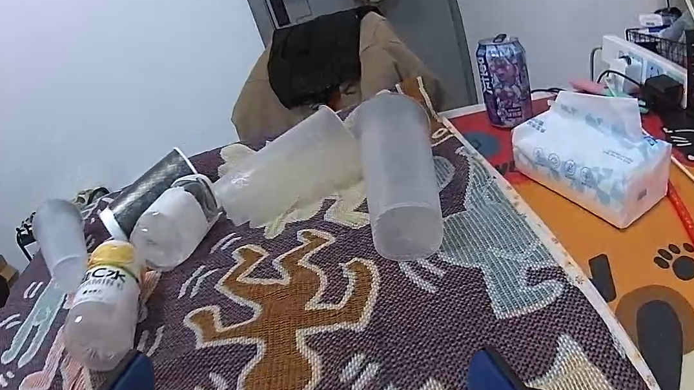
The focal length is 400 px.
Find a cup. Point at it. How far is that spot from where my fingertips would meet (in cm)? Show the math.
Where the fingertips would meet: at (312, 345), depth ≈ 12.9 cm
Cup: at (390, 124), depth ≈ 36.4 cm
Forward = object depth − fingertip depth = 36.4 − 12.9 = 23.5 cm
Right of the fingertips ≈ 7.7 cm
Down from the fingertips ≈ -14.3 cm
Straight-line distance = √(forward² + right² + down²) = √(23.5² + 7.7² + (-14.3)²) = 28.6 cm
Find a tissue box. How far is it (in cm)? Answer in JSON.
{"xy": [591, 150], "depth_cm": 25.9}
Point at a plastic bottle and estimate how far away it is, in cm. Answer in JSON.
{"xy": [106, 311], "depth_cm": 28.8}
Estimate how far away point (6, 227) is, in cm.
201.7
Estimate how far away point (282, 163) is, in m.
0.437
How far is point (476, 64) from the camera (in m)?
1.612
